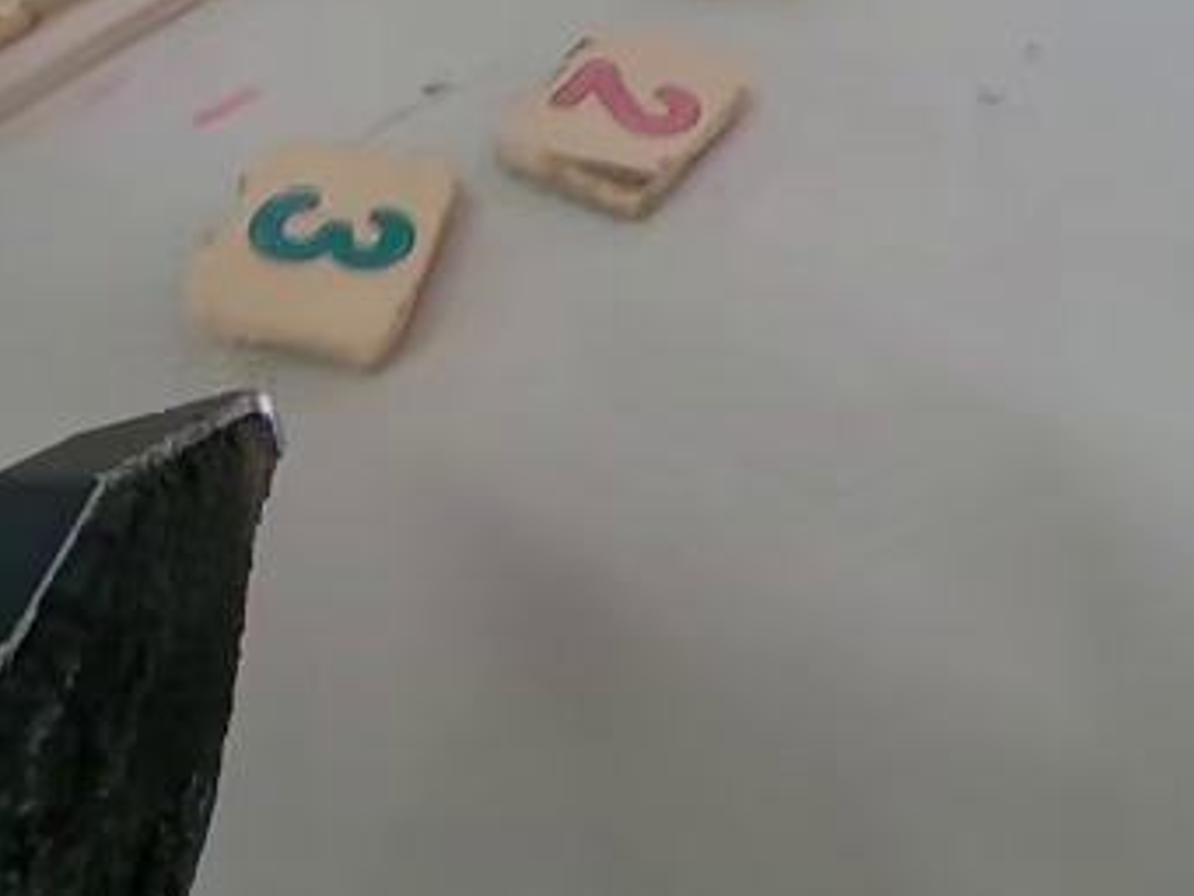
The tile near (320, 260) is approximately 2.7 cm in width.
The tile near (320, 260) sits 17.2 cm from the camera.
